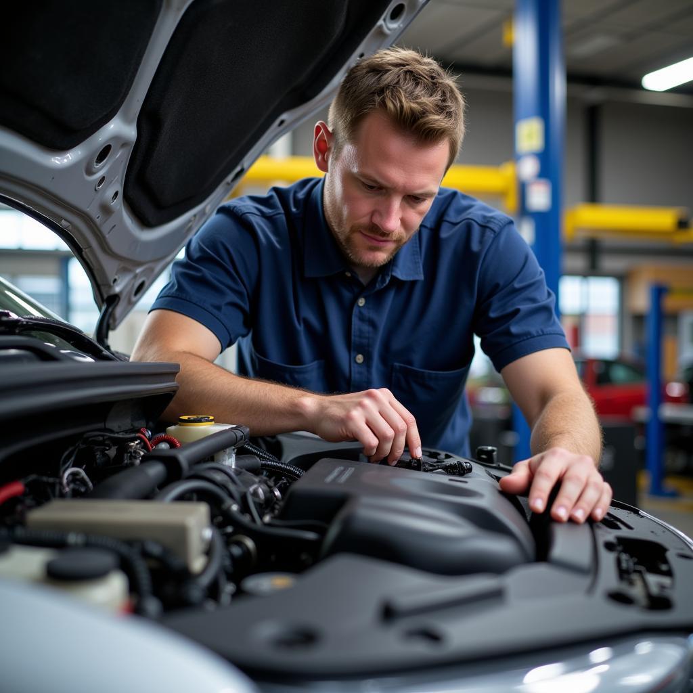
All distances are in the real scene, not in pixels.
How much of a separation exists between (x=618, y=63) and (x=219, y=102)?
25.0 feet

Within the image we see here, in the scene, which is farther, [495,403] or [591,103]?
[591,103]

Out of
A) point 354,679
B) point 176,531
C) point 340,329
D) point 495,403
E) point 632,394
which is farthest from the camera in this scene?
point 632,394

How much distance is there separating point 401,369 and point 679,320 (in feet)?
26.1

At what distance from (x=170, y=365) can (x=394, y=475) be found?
397 mm

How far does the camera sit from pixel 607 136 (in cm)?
883

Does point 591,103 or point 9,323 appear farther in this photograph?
point 591,103

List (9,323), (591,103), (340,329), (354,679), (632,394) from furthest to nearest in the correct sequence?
(591,103) → (632,394) → (340,329) → (9,323) → (354,679)

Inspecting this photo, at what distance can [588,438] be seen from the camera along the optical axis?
1195 millimetres

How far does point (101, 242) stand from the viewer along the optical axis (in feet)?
4.46

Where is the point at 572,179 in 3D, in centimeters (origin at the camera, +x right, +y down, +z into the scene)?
(293, -216, 872)

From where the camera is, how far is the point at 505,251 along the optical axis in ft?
5.05

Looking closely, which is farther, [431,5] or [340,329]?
[431,5]

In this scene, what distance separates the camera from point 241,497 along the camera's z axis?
763 millimetres

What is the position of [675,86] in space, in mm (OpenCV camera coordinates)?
(3841, -3034, 7871)

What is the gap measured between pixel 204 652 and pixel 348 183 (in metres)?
1.09

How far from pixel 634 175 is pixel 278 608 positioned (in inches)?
379

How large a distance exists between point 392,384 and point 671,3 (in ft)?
19.9

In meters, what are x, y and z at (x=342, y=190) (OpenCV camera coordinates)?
(-0.01, -0.33, 1.41)

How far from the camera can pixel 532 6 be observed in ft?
11.1

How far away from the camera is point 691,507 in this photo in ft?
16.6

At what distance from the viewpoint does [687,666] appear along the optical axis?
1.83 ft

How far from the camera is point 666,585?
2.13ft
